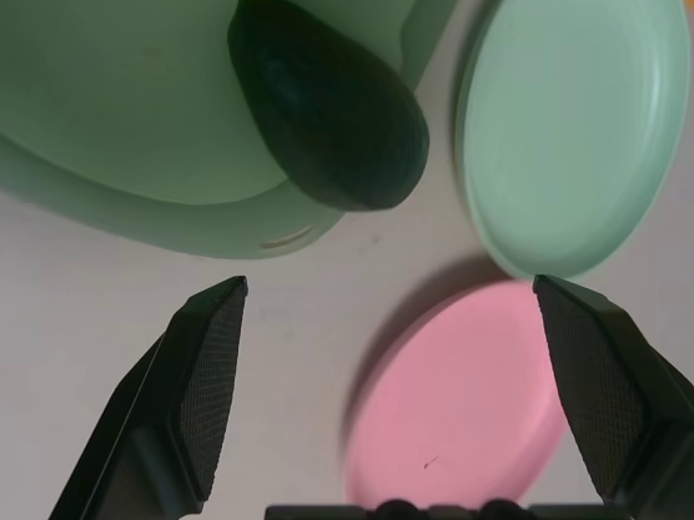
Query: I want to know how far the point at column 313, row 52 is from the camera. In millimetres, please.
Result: 176
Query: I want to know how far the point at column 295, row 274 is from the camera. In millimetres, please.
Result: 233
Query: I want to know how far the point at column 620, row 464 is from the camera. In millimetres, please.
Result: 81
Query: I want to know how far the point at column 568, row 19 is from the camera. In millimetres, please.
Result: 259
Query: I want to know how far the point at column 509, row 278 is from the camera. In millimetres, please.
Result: 293
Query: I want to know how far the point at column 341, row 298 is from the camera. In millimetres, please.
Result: 248
